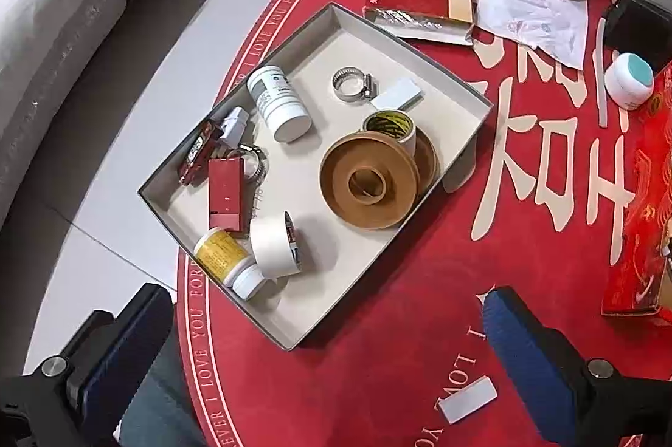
Q: Consider two statements: the small white tag at x=469, y=399 is to the right of the yellow-labelled bottle at x=225, y=260, and the small white tag at x=469, y=399 is to the left of the yellow-labelled bottle at x=225, y=260. Which statement fails, the second claim or the first claim?
A: the second claim
Q: Scanning the photo from the right edge inward, does the small white tag at x=469, y=399 show up later than the white tape roll at x=275, y=246?
A: no
